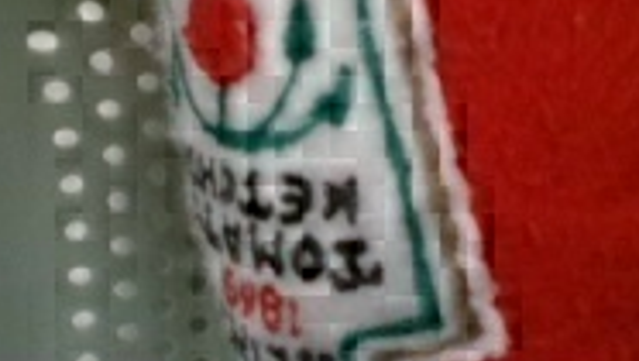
Q: So how far away from us is point (472, 355) in this picture, in cm?
A: ~13.0 centimeters
Q: How far back from the lens is point (455, 32), in cm?
A: ~11.6 centimeters
Q: what's the real distance point (455, 32) to point (492, 218)
(Unit: cm)
A: ~2.2 centimeters
